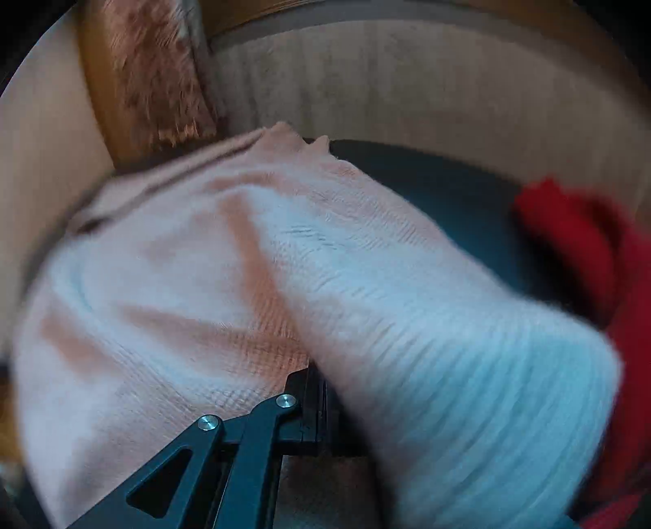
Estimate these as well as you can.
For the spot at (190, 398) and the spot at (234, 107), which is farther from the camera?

the spot at (234, 107)

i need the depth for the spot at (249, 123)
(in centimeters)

62.2 centimetres

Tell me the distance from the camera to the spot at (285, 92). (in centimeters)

50.8 centimetres

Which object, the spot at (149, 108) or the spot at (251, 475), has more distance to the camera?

the spot at (149, 108)

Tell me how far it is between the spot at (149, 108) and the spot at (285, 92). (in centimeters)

44.7 centimetres

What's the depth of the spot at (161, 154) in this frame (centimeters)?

59.3 centimetres

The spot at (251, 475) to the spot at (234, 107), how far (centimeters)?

83.8 centimetres

